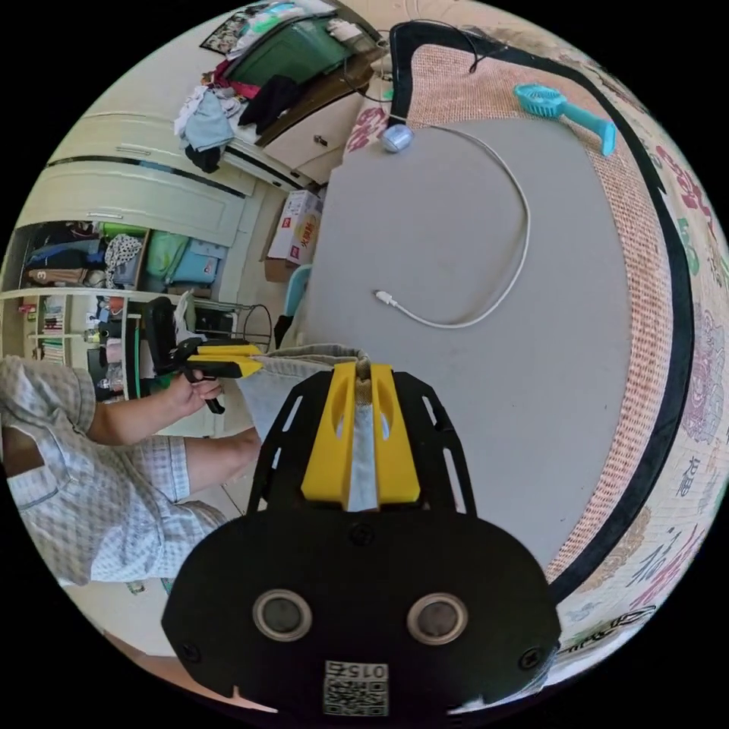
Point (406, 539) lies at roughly 4.3 cm from the camera.
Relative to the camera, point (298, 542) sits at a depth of 4.2 cm.
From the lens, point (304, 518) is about 4.8 cm away.
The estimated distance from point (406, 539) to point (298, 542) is 2.7 cm.
